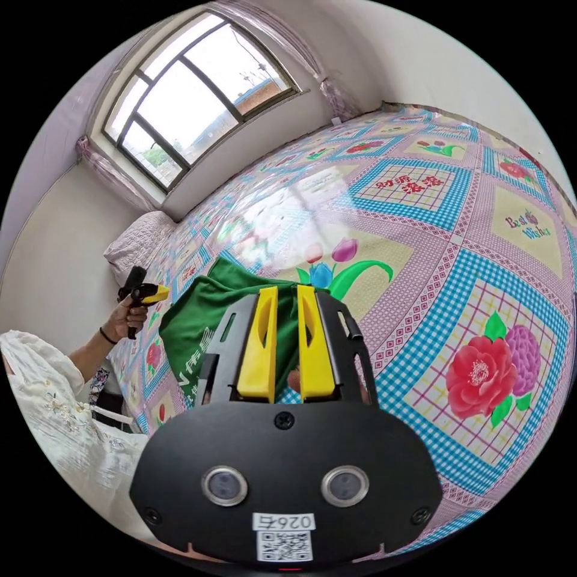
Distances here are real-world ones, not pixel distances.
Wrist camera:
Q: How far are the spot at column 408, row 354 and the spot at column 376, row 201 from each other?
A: 36.2 cm
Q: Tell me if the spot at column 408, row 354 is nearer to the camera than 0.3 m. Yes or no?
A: yes
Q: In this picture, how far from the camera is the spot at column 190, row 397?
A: 32.0 cm
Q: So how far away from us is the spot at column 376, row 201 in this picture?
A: 35.7 cm
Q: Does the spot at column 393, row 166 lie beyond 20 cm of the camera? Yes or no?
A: yes
